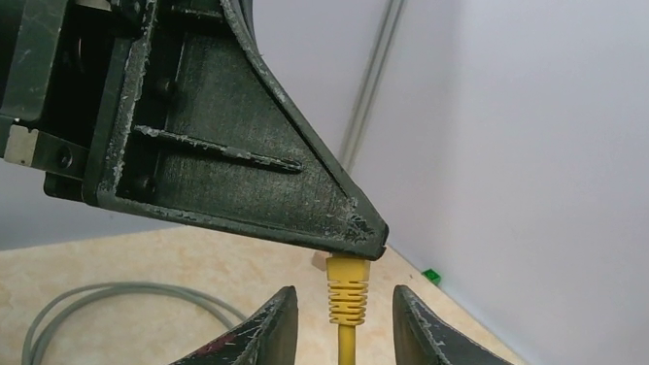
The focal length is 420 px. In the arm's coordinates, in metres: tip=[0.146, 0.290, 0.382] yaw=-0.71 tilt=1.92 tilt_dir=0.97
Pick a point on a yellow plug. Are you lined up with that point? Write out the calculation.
Yellow plug: at (349, 269)
Going straight down, the gripper lands at: (345, 293)
Gap right in the image ≈ -0.002 m
Gap up in the image ≈ -0.005 m (as if seen from straight overhead; perspective puts the point's pixel above the landing spot)
Image right, in the arm's axes = (cos(yaw), sin(yaw)) = (cos(-0.71), sin(-0.71)) = (0.758, -0.652)
Image up, in the arm's axes = (-sin(yaw), cos(yaw)) = (0.652, 0.758)
Move = gap right · image right + gap up · image up = -0.002 · (0.758, -0.652) + (-0.005) · (0.652, 0.758) = (-0.005, -0.002) m
Target = tip + move = (0.146, 0.290) + (-0.005, -0.002) = (0.141, 0.288) m
Length of the move = √((-0.005)² + (-0.002)²) = 0.005 m
Lined up (within 0.02 m)? 0.005 < 0.02, so yes
